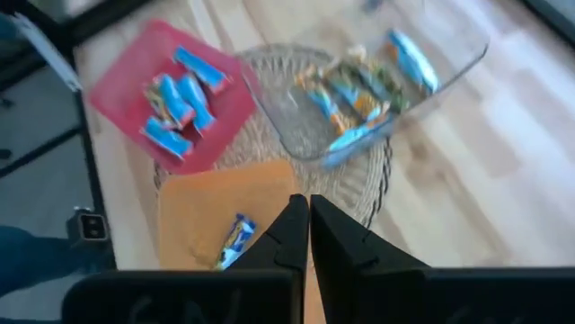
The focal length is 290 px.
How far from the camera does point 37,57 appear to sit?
0.633 m

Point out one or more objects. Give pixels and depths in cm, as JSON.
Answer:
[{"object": "box", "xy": [269, 193], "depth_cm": 42.5}]

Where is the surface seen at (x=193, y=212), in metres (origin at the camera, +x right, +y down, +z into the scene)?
(-0.140, 0.080, 0.445)

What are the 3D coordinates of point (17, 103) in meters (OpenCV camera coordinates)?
(-1.760, -0.368, 1.900)

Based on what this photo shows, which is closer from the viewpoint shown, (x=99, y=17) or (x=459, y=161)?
(x=459, y=161)

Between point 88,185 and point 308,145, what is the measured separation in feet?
1.300

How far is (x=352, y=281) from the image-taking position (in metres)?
0.062

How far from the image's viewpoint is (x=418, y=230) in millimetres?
369

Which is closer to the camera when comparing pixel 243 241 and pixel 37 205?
pixel 243 241

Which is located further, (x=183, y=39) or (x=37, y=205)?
(x=37, y=205)

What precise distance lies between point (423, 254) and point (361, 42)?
327 mm

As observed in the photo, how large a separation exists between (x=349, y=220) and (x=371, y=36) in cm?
45.8

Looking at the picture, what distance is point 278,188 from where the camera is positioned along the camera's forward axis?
0.425 m

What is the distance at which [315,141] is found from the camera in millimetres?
432

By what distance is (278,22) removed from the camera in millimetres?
520

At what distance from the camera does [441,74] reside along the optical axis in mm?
422

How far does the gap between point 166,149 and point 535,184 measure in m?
0.501

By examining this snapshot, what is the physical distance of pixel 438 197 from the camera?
0.375 m
